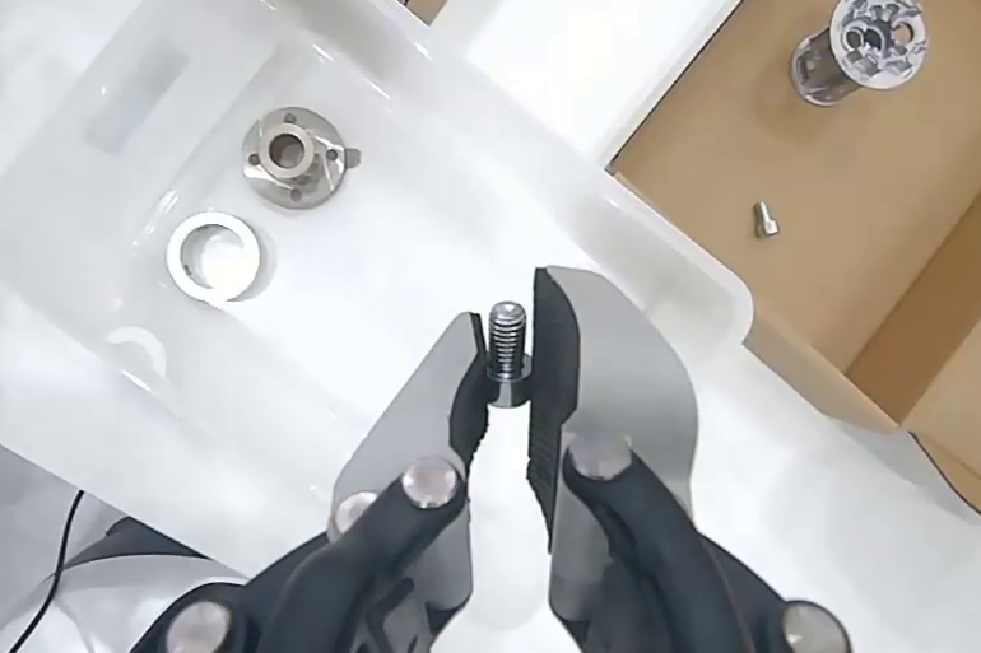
What depth would a depth sensor at the camera report for the tiny screw located at (766,217), in m? Reply in plain English.
The depth is 0.38 m.
Not the length, the width: how wide is the round flanged metal hub located at (291,161), in m? Reply in plain English.
Maybe 0.06 m.
Range to the short silver threaded bolt located at (506,336), in m? Reply in plain English.
The depth is 0.12 m.
Kindly provide the distance between the short silver threaded bolt located at (506,336) and the round flanged metal hub located at (291,161). In m, please. Reply in plain English.
0.27 m
